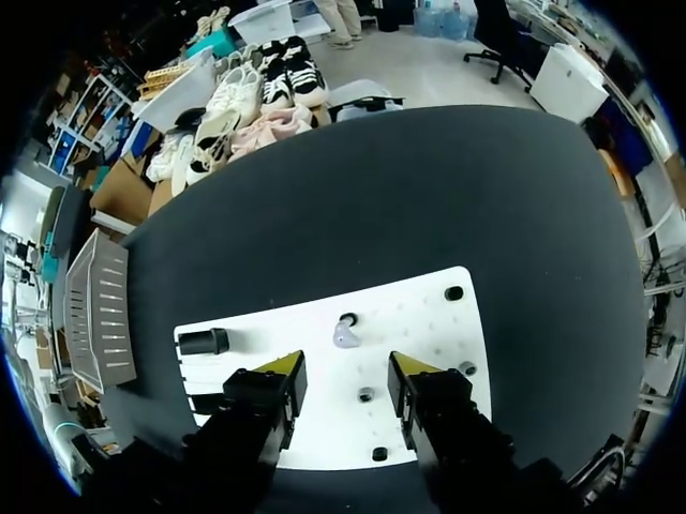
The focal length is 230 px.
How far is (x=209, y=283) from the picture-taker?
203 mm

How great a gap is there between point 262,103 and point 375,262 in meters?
0.675

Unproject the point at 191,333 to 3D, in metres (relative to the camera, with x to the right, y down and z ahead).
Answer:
(-0.142, 0.059, 0.164)

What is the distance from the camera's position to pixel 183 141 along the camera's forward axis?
531 millimetres

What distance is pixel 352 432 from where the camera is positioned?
0.150 metres

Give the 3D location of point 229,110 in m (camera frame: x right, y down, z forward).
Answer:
(-0.350, -0.471, 0.482)

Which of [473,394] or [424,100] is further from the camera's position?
[424,100]

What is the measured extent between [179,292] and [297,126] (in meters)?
0.410

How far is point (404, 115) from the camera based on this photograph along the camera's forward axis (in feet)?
0.676

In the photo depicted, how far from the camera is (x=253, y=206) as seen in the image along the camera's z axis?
0.690 ft

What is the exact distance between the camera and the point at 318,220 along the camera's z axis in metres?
0.195

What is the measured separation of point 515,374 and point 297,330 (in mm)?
196

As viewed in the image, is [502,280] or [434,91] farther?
[434,91]

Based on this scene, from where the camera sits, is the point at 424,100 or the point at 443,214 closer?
the point at 443,214

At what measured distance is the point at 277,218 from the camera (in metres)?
0.203

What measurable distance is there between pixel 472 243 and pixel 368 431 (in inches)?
7.04

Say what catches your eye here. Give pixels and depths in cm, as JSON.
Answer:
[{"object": "tiny earbud", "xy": [345, 337], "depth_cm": 13.4}]

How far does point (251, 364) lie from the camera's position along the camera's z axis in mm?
172
